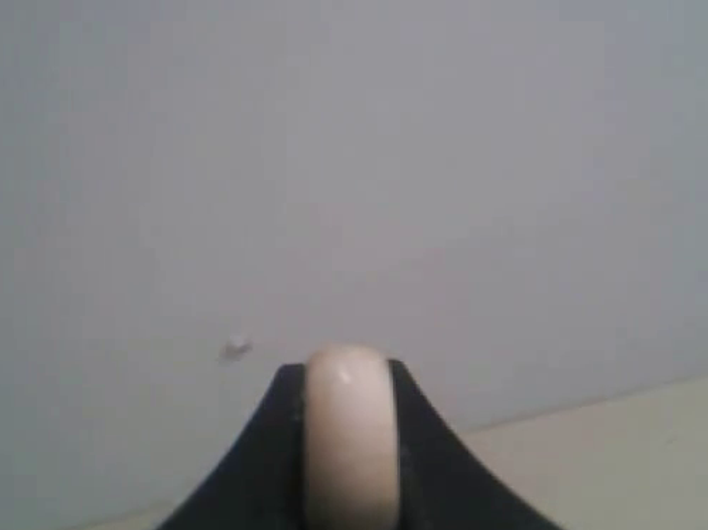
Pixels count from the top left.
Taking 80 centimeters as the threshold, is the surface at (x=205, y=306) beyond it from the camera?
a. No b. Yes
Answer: a
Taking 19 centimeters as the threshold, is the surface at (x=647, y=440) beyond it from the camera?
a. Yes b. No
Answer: a
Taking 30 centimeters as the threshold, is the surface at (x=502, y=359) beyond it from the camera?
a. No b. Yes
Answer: b
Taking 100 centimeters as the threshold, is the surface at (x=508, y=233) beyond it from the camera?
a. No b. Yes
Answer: a
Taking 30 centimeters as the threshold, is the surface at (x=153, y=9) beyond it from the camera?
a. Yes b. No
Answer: a
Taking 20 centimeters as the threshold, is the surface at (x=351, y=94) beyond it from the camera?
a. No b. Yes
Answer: b
